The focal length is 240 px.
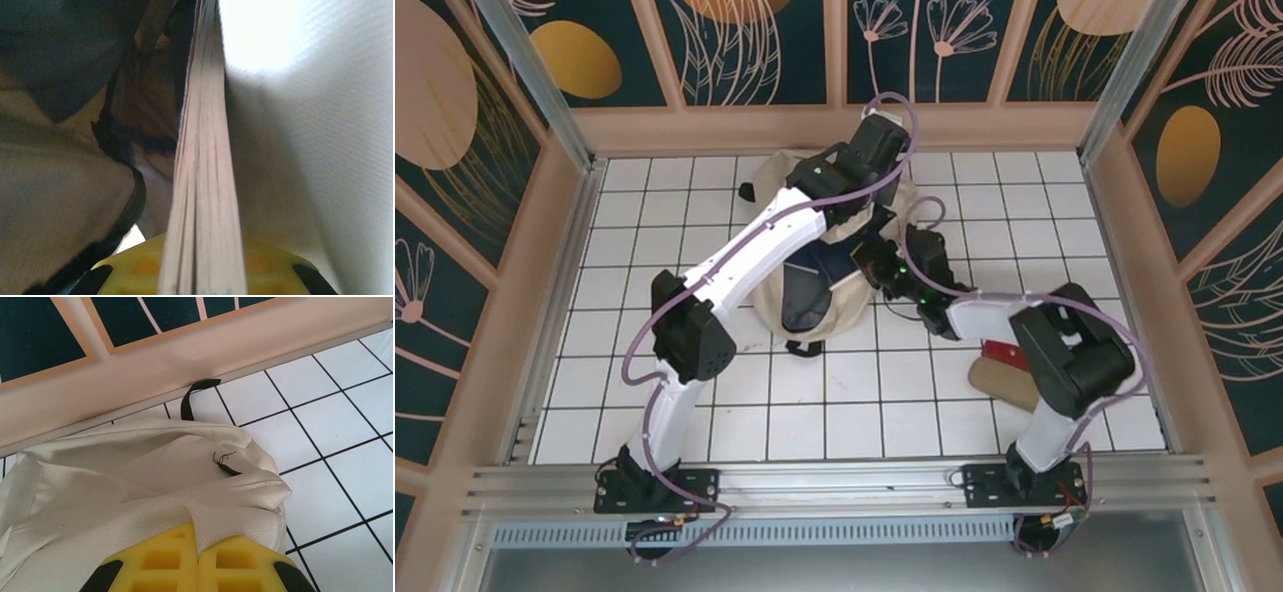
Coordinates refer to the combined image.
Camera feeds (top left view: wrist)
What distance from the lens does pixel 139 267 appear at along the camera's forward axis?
6.4 cm

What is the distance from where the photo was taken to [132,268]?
6.2cm

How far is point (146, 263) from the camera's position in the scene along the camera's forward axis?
0.216ft

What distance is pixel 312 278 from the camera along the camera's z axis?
0.057 meters

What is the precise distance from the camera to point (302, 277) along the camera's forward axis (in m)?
0.057

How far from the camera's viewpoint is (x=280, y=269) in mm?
60
